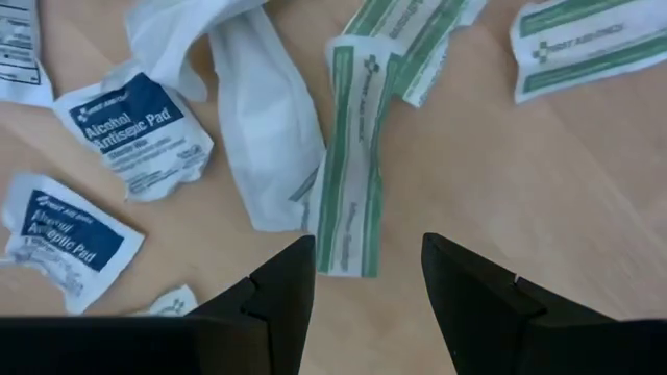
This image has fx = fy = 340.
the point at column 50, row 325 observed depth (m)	0.035
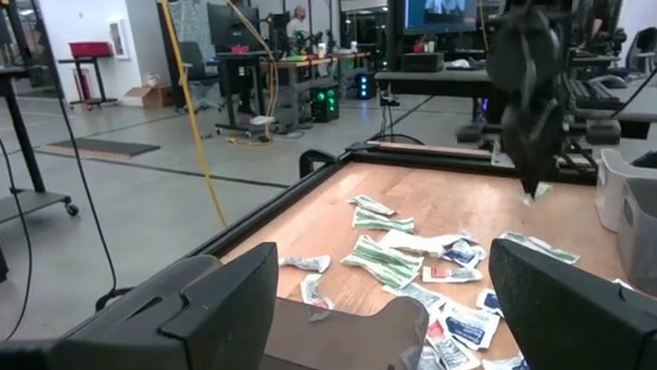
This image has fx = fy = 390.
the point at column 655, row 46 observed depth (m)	3.728
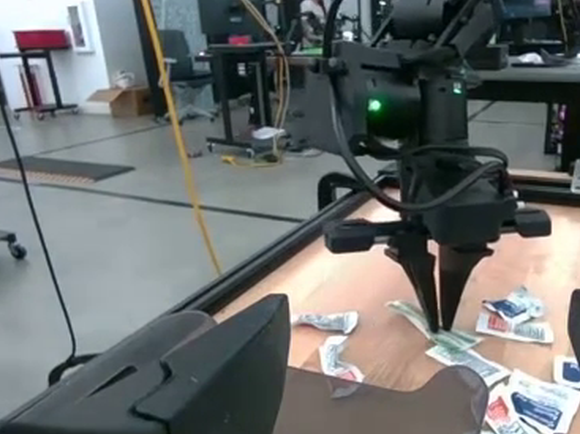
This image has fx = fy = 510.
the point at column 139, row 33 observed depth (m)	5.515
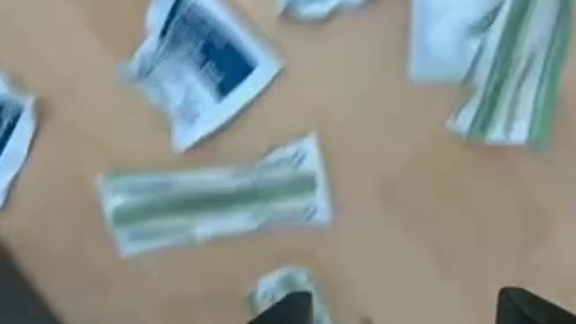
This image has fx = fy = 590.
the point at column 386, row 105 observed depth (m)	0.200
